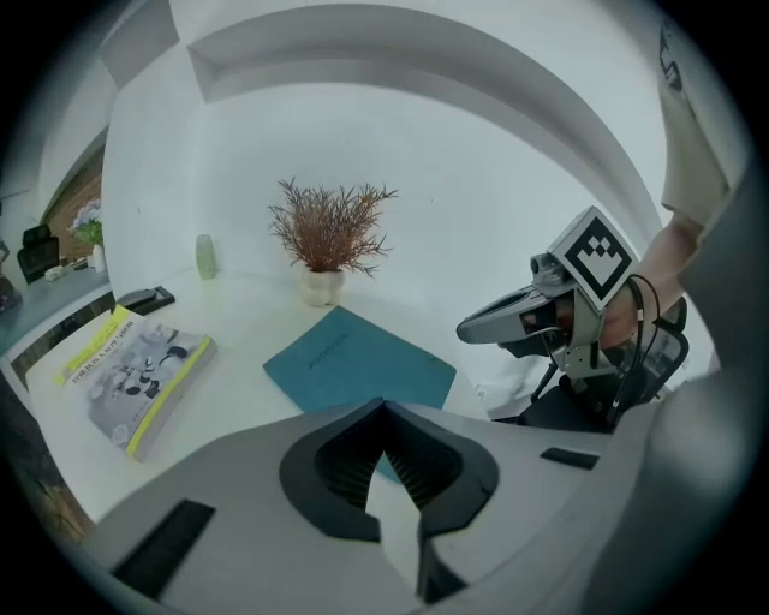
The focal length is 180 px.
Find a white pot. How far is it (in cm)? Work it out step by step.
Pixel: (321, 288)
Edge pixels: (301, 284), (340, 291)
Apparent size = sqrt((340 - 301)^2 + (291 - 284)^2) = 40 px
Real size ≈ 8.9 cm
Distance = focal length * real size / apparent size = 180 * 8.9 / 40 = 40.0 cm
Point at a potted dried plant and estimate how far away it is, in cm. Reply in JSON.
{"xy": [325, 230], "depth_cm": 33.9}
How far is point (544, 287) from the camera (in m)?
0.139
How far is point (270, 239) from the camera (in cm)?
44.9
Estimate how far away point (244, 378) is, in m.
0.192
